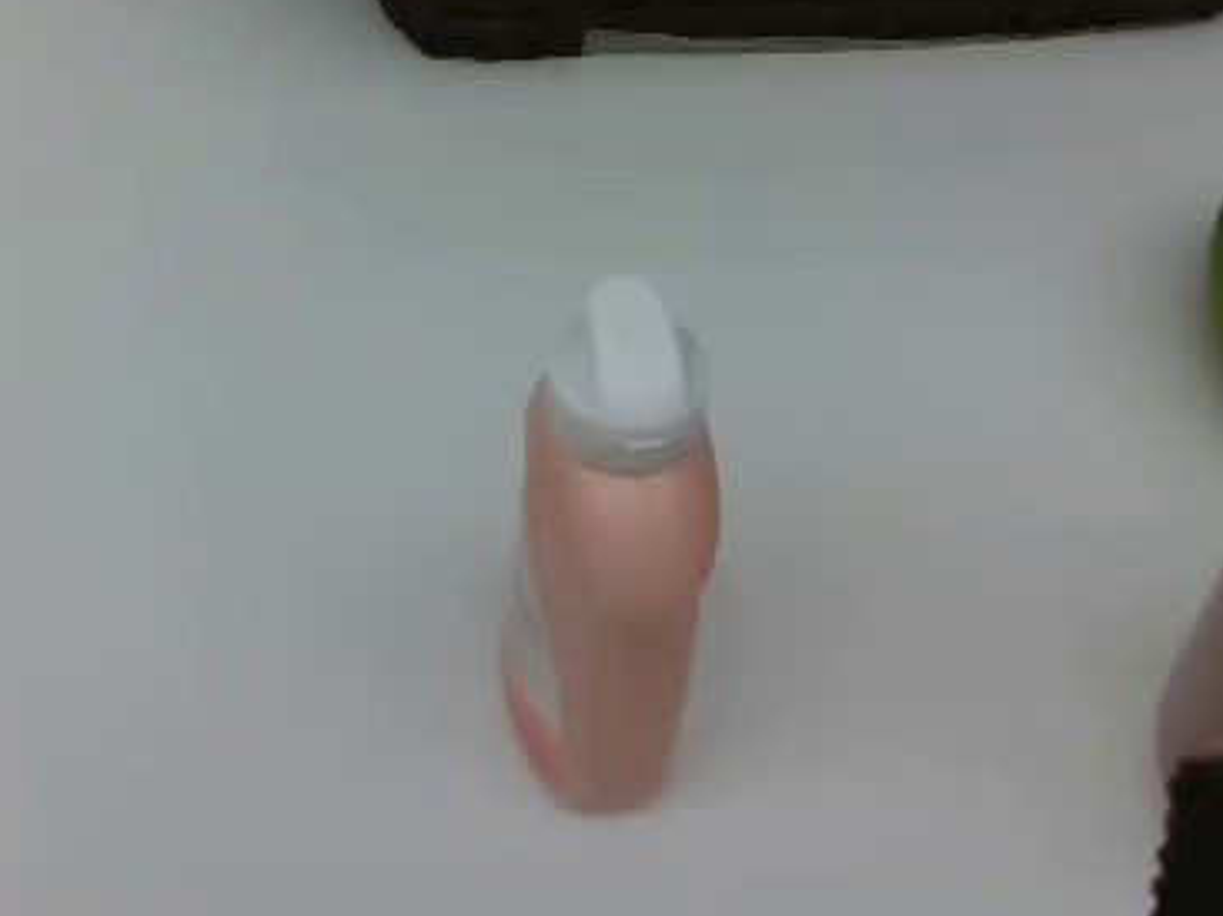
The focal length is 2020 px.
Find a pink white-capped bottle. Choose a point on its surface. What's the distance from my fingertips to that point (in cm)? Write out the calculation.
Where the fingertips would meet: at (494, 835), depth ≈ 12.4 cm
Pink white-capped bottle: at (619, 596), depth ≈ 34.5 cm
Forward = object depth - fingertip depth = 34.5 - 12.4 = 22.1 cm
Right of the fingertips ≈ 2.7 cm
Down from the fingertips ≈ 1.3 cm
Straight-line distance = √(forward² + right² + down²) = √(22.1² + 2.7² + 1.3²) = 22.3 cm
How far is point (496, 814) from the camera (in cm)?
40.2
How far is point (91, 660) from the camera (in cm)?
42.2
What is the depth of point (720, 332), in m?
0.483
